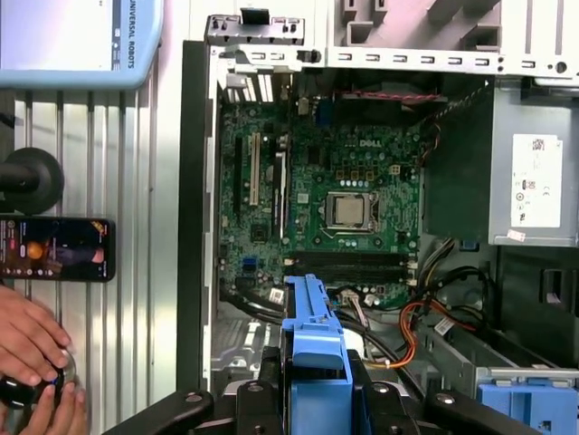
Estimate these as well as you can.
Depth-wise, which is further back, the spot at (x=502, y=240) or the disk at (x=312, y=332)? The spot at (x=502, y=240).
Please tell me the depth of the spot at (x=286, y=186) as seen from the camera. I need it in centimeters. 36.8 centimeters.
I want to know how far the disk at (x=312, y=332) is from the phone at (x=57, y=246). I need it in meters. 0.430 meters.
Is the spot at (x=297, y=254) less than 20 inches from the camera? Yes.
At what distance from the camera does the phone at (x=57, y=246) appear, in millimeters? 441 millimeters.
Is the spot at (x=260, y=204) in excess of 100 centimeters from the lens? No.
